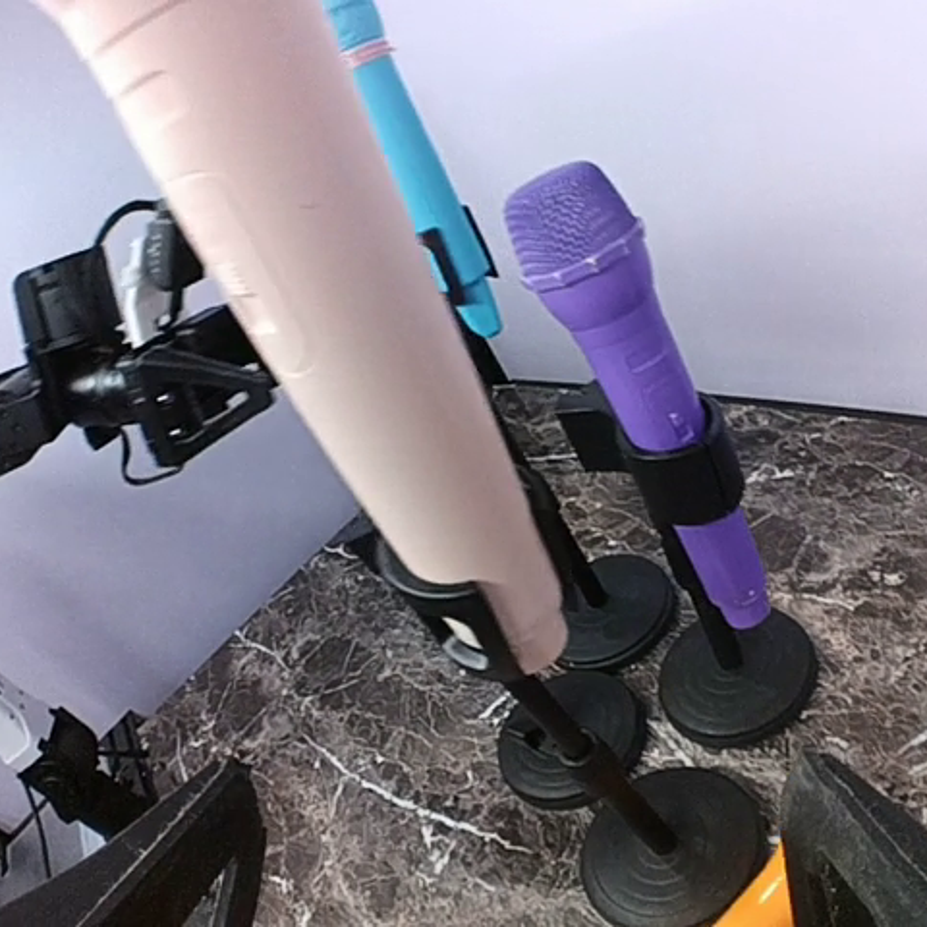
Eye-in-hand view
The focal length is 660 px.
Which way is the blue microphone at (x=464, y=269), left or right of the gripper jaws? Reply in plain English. Compared with the jaws, the blue microphone at (x=464, y=269) is off to the left.
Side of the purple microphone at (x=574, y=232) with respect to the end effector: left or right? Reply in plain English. From the hand's current position, the purple microphone at (x=574, y=232) is to the right.
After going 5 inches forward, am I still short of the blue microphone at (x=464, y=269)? Yes
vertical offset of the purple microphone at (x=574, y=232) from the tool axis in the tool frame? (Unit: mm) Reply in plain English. The up/down offset of the purple microphone at (x=574, y=232) from the tool axis, in the tool frame, is 66 millimeters up.
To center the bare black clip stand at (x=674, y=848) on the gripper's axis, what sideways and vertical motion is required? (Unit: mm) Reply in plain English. To line the gripper up with the bare black clip stand at (x=674, y=848) in its own frame, it should move 86 millimeters right and 248 millimeters down.
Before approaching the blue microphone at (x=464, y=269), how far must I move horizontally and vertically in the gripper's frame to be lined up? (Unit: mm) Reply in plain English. Aligning the claw with the blue microphone at (x=464, y=269) in gripper coordinates takes 31 millimeters left and 34 millimeters up.
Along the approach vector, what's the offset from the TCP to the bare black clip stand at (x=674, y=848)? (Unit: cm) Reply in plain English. The fingertips would come level with the bare black clip stand at (x=674, y=848) after a forward move of 13.7 centimeters.
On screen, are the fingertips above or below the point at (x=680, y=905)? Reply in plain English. The fingertips appear above the point at (x=680, y=905) in the image.
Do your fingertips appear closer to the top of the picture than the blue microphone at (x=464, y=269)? No.
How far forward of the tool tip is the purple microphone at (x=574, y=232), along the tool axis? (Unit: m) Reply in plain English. In the gripper's forward direction, the gap from the tips to the purple microphone at (x=574, y=232) measures 0.163 meters.
